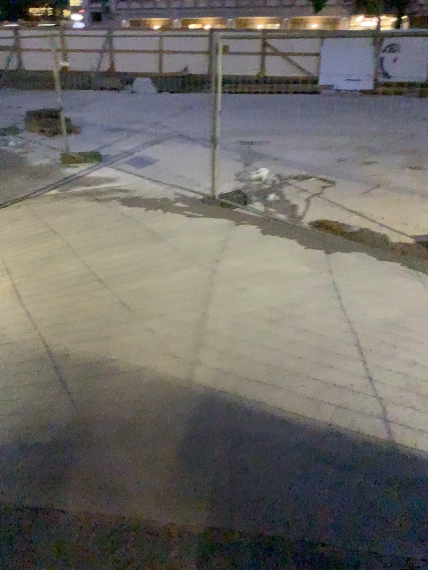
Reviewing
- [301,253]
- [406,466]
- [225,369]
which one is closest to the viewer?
[406,466]

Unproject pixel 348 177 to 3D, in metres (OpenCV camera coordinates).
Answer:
(1.25, -1.00, 4.41)

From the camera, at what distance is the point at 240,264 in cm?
394

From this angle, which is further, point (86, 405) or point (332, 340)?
point (332, 340)

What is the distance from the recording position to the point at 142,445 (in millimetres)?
1965

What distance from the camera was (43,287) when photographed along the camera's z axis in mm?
3578

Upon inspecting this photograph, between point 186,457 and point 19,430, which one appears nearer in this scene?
point 186,457

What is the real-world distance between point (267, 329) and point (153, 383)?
2.78ft

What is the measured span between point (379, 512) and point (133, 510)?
0.86 meters

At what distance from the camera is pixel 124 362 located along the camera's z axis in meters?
2.57

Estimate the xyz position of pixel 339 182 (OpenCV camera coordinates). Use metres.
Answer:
(1.19, -0.98, 4.49)

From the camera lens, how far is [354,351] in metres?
2.67

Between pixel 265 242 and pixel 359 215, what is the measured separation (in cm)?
91

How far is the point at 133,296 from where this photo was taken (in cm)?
339

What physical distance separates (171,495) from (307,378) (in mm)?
986

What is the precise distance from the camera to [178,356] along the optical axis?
8.61 feet

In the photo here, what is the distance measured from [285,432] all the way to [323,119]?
10.8ft

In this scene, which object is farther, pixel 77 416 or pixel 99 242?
pixel 99 242

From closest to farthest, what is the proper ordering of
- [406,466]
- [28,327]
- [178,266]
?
1. [406,466]
2. [28,327]
3. [178,266]

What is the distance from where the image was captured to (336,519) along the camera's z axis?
164cm

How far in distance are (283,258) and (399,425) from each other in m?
2.18

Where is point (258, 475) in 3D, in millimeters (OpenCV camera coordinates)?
(171, 728, 1826)

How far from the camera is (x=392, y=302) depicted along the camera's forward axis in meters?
3.25
